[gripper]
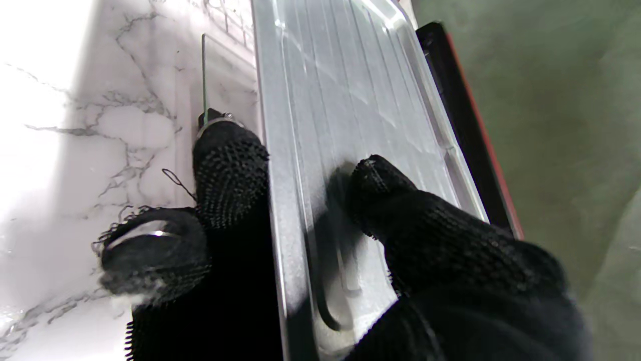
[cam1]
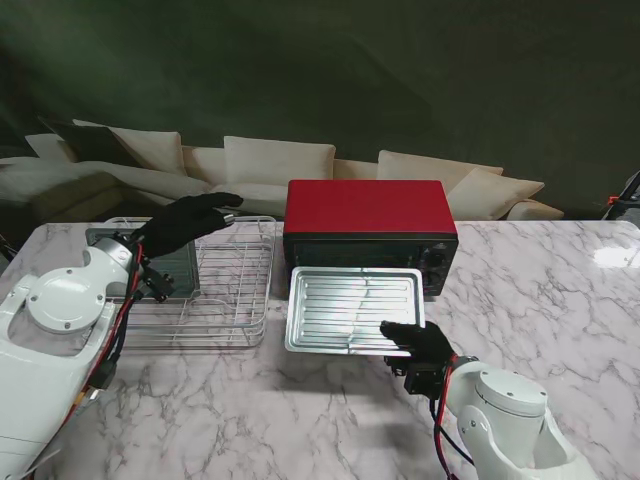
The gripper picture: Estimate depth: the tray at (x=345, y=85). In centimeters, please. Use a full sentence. The distance between the lens and the tray at (x=345, y=85) is 14.4cm.
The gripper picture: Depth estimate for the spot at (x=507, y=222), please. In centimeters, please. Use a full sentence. Measured from the camera, the spot at (x=507, y=222) is 20.7cm away.
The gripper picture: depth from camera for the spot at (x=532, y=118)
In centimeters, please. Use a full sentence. Along the camera's viewing axis, the spot at (x=532, y=118) is 55.4cm out.
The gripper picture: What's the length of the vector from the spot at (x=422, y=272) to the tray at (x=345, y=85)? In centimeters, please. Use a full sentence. The 3D distance between the spot at (x=422, y=272) and the tray at (x=345, y=85) comes to 10.8cm.
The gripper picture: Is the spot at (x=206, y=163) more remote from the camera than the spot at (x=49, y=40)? No.
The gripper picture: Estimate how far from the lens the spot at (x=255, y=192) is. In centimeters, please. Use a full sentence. The spot at (x=255, y=192) is at a depth of 7.8cm.
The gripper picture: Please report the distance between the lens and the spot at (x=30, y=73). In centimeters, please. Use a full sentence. The camera is separated from the spot at (x=30, y=73) by 14.6cm.
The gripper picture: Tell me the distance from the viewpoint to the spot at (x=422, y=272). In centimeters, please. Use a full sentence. The distance from the camera to the spot at (x=422, y=272) comes out to 6.4cm.
